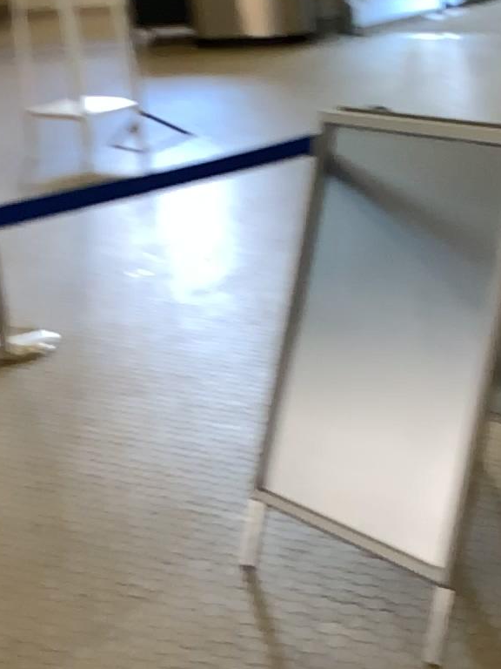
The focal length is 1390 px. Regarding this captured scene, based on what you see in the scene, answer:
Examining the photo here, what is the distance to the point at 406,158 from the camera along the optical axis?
283 centimetres

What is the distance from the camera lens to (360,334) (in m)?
2.93

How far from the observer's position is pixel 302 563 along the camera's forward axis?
3160 millimetres

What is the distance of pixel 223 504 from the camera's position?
3513 millimetres

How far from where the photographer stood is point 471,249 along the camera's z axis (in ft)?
8.77

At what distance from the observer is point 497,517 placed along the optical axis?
3276 millimetres

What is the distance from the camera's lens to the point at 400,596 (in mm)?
2965

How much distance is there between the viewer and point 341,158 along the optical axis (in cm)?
297

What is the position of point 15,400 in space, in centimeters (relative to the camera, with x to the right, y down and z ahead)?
(-72, 20, 439)

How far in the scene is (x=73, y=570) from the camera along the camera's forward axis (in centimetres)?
326
